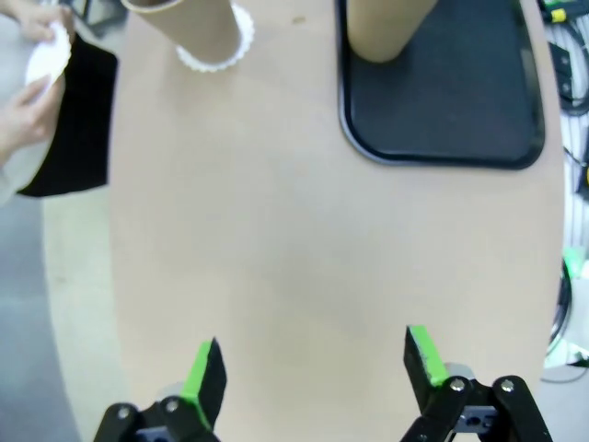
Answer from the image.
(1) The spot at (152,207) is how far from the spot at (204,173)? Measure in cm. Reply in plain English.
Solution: The estimated distance from the spot at (152,207) to the spot at (204,173) is 7.9 centimetres.
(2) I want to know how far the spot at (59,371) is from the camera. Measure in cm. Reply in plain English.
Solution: Looking through the camera, the spot at (59,371) is about 147.5 centimetres away.
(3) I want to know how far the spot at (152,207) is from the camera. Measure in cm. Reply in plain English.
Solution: The depth of the spot at (152,207) is 38.1 centimetres.
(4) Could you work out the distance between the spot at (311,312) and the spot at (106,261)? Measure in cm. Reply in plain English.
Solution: Straight-line distance, the spot at (311,312) to the spot at (106,261): 136.6 centimetres.
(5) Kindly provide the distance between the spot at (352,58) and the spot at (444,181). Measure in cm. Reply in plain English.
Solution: The direct distance between the spot at (352,58) and the spot at (444,181) works out to 17.5 centimetres.
